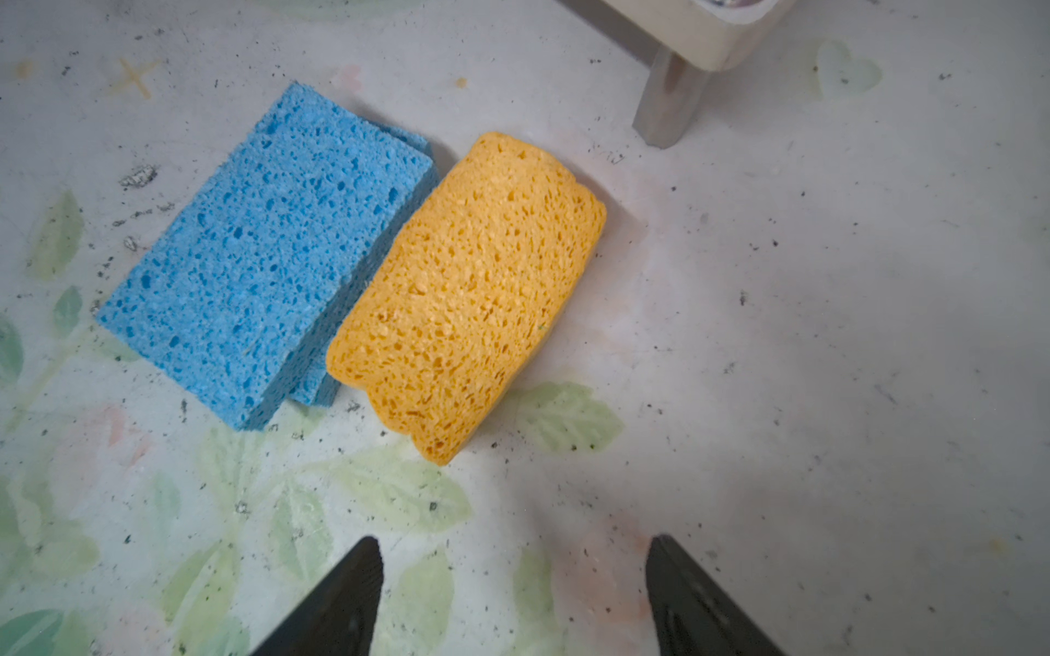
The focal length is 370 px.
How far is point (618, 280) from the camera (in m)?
0.168
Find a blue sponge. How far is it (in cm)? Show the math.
Pixel: (231, 306)
Opposite edges: (175, 379), (377, 129)
Size in pixels = sqrt((377 - 175)**2 + (379 - 129)**2) = 321 px
True size ~ 11.8 cm
Distance from the camera = focal length * true size / size in pixels = 370 * 11.8 / 321 = 13.6 cm
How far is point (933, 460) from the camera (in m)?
0.150
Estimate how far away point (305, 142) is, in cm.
15.3
